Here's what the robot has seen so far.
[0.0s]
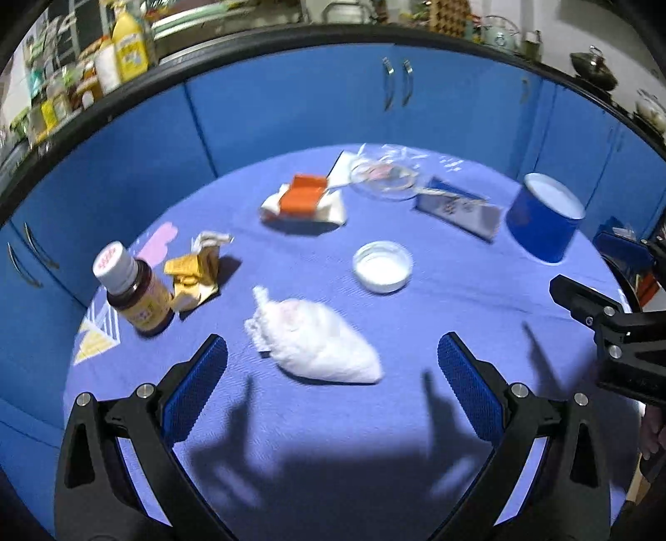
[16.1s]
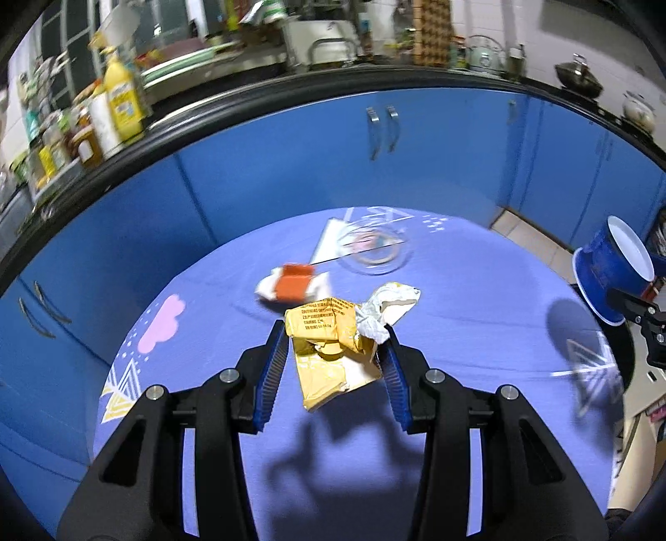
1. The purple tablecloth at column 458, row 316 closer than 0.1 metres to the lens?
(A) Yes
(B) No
(B)
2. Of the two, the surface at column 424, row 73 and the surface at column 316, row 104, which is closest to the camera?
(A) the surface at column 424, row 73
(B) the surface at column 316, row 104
(B)
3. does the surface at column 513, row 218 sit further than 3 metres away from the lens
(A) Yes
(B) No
(B)
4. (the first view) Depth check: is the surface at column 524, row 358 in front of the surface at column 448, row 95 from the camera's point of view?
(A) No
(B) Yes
(B)
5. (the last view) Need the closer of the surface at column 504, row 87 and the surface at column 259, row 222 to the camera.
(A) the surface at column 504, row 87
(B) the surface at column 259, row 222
(B)
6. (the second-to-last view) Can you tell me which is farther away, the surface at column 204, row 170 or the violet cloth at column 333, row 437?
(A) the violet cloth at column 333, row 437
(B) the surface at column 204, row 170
(B)
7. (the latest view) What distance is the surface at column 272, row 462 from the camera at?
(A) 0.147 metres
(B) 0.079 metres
(A)
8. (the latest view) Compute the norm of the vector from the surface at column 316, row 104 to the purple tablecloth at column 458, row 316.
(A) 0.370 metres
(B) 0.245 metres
(A)
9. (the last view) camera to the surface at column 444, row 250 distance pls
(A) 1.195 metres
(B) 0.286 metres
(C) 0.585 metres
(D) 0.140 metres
(B)
